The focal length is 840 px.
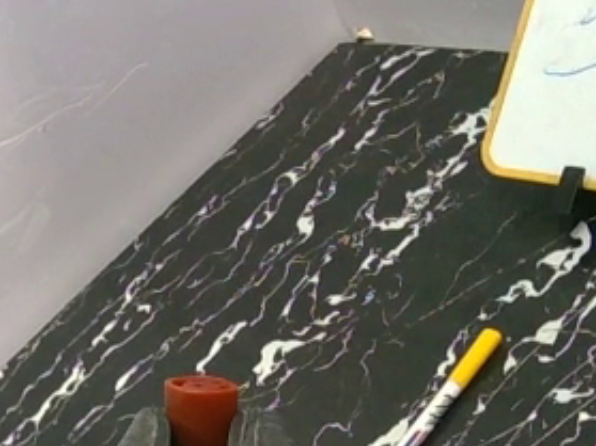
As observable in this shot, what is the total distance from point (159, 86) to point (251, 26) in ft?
0.388

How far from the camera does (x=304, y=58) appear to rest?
0.906 meters

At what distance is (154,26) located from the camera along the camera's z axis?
2.612ft

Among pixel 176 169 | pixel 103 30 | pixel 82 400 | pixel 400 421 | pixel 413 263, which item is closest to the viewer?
pixel 400 421

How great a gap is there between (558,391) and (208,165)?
467 mm

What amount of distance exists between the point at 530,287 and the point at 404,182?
0.169 meters

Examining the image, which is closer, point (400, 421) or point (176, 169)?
point (400, 421)

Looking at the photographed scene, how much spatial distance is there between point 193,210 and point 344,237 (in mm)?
189

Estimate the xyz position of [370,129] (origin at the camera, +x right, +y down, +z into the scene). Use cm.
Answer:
(6.3, -8.0, 75.3)

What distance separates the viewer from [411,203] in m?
0.647

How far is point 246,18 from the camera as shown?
85.7cm

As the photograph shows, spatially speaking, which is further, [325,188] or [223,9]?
[223,9]

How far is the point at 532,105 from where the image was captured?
0.576 m

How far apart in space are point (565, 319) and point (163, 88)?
463 millimetres

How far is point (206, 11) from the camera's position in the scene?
2.709 feet

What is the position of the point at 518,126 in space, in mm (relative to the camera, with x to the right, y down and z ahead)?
(146, -62, 578)

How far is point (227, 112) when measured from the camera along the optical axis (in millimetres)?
862

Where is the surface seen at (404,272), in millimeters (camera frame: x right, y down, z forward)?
(74, 35, 590)

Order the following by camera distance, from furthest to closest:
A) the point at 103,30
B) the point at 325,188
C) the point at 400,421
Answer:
the point at 103,30, the point at 325,188, the point at 400,421

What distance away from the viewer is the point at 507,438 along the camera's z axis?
45.1cm

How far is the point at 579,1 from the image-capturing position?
0.573m

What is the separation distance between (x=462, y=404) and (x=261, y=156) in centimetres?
38.4

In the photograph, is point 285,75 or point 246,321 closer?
point 246,321
